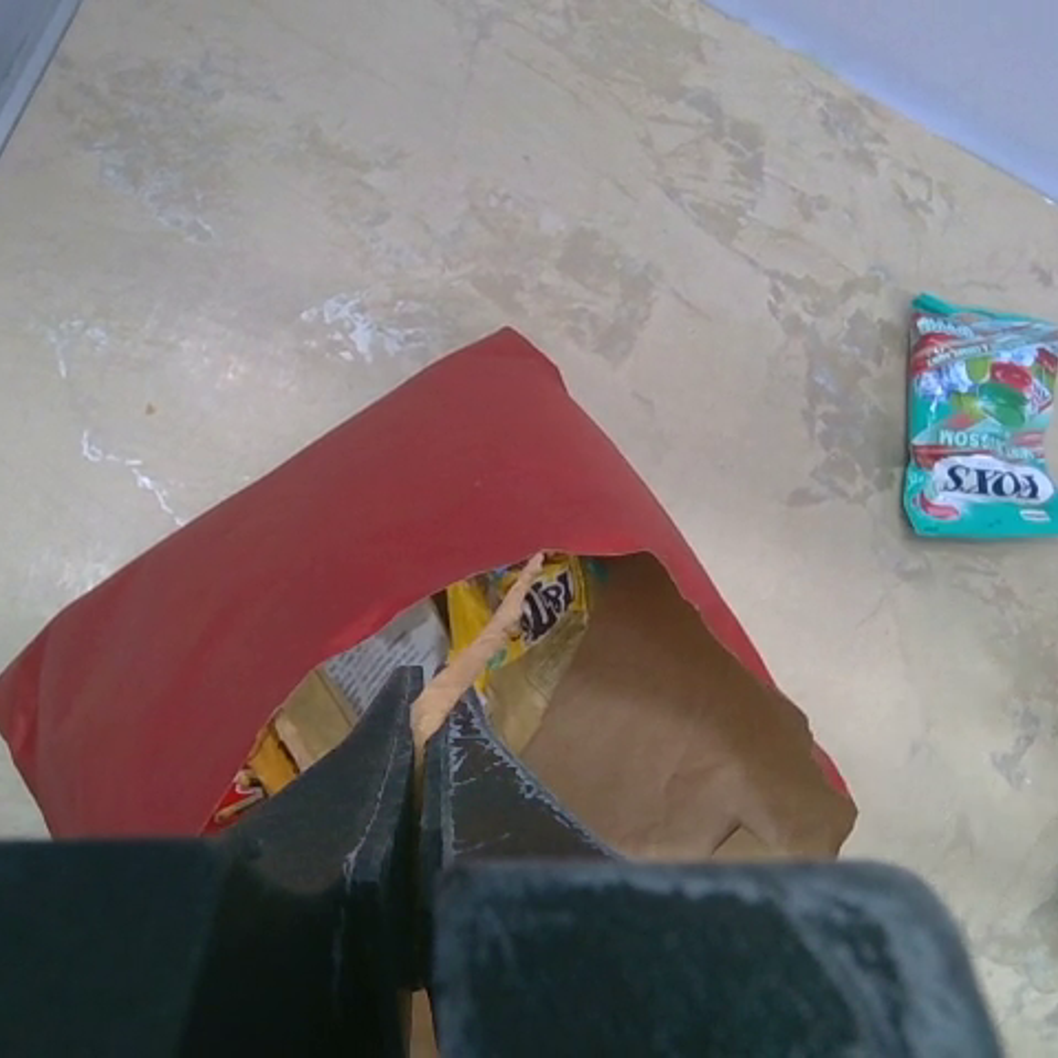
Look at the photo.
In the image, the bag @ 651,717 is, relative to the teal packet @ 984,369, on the left.
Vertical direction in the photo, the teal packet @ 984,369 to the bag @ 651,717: down.
